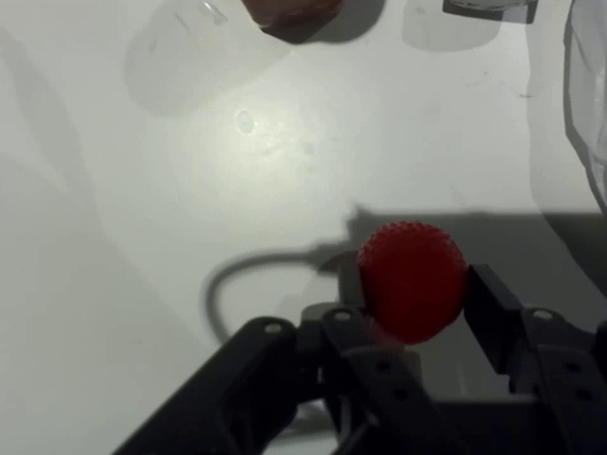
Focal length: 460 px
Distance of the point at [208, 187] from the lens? About 9.0 inches.
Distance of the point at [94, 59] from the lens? About 9.1 inches.
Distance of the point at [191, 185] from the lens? About 9.1 inches.
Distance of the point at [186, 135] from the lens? About 9.0 inches.
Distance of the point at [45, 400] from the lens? About 9.9 inches.
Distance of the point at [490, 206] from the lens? About 8.3 inches.
